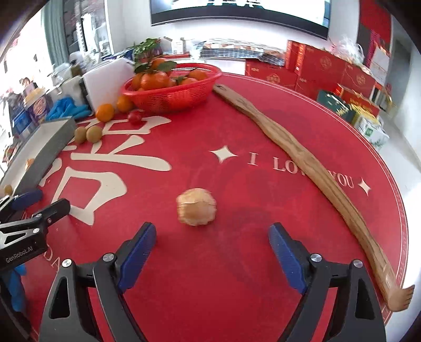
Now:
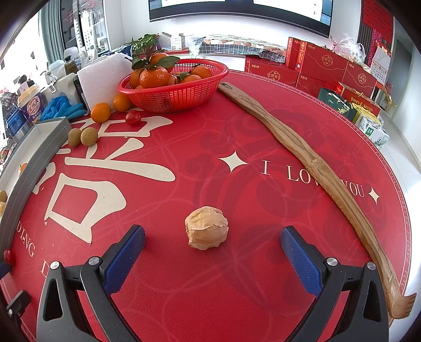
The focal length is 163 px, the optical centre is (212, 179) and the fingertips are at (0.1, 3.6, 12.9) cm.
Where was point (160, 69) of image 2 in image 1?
[160, 73]
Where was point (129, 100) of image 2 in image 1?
[131, 101]
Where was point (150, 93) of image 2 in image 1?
[150, 95]
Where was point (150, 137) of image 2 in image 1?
[150, 134]
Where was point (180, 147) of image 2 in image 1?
[176, 142]
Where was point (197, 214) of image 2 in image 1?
[188, 192]
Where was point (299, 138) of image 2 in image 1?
[287, 134]
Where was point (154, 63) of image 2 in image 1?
[154, 68]
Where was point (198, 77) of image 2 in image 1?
[194, 80]
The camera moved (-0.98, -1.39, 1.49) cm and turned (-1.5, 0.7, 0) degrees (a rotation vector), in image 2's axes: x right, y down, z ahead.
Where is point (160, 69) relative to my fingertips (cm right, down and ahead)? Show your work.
Same point in image 1: (160, 73)
Lens distortion: too large to triangulate
Depth by eye ≈ 16.9 cm
Right of the camera ≈ -6.7 cm
Down from the camera ≈ -14.4 cm
From the fingertips = (right, down, depth) - fingertips = (-6.7, -14.4, 16.9) - (0.1, 3.6, 12.9) = (-6.8, -18.0, 4.0) cm
If I closed now, would that point be between the fingertips? no
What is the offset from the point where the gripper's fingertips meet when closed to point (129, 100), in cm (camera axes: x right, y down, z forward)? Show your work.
Same point in image 1: (131, 101)
Lens distortion: too large to triangulate
Depth by eye ≈ 20.7 cm
Right of the camera ≈ -12.8 cm
Down from the camera ≈ -12.3 cm
From the fingertips = (right, down, depth) - fingertips = (-12.8, -12.3, 20.7) - (0.1, 3.6, 12.9) = (-12.9, -15.9, 7.8) cm
If I closed now, would that point be between the fingertips? no
